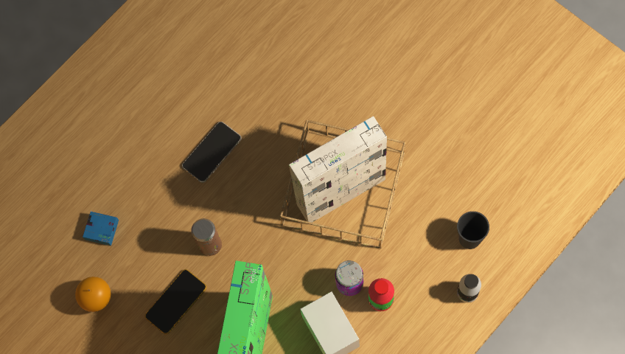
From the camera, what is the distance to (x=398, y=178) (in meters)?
2.88

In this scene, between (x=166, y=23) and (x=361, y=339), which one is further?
(x=166, y=23)

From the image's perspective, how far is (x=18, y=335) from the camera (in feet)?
9.22

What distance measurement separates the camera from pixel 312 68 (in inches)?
117.18

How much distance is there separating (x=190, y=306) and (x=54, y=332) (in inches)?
12.29

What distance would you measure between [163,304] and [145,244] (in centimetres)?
15.0

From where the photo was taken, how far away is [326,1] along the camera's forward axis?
119.27 inches

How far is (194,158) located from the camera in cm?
291.1

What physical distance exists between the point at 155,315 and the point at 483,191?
79.9cm

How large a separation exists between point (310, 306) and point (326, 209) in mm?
245

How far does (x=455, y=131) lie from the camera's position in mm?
2911

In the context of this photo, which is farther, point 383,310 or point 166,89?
point 166,89

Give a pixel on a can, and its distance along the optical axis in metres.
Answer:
(206,237), 2.721 metres

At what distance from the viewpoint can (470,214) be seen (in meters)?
2.76

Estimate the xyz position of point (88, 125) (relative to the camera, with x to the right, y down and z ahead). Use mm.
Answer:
(-533, -122, 2958)

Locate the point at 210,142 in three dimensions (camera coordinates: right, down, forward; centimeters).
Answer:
(-24.0, -8.0, 292.2)

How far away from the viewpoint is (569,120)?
114.45 inches

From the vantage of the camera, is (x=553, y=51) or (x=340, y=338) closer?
(x=340, y=338)
